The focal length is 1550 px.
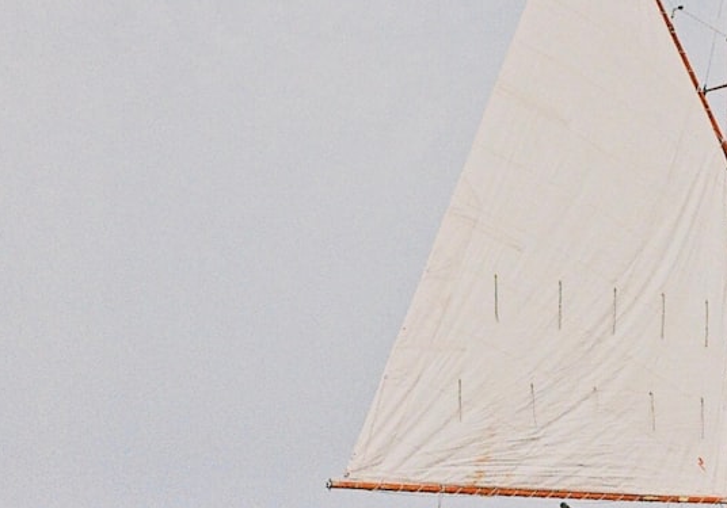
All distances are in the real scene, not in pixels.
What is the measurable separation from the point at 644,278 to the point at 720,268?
2.21m

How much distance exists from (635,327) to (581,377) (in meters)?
1.65

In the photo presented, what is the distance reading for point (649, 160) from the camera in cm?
3101

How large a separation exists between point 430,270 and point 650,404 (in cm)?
542

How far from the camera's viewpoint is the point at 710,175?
31.8m

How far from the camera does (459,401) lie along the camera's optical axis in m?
28.8

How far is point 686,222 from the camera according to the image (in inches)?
1235

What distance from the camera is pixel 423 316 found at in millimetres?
28712

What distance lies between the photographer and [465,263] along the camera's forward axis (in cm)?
2917

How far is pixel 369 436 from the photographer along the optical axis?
92.0 ft

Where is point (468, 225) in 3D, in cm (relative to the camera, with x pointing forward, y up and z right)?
(2923, 54, 198)

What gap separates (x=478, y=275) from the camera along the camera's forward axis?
29.2 metres

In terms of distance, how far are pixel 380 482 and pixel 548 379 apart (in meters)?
4.02

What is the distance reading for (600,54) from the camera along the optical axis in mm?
30700

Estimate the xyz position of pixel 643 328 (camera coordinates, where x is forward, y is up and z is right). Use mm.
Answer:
(30717, -1484, 5576)

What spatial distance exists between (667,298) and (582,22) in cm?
577

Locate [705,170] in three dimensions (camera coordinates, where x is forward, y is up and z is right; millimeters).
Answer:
(31687, 1721, 7013)

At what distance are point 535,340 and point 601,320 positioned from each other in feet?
5.13
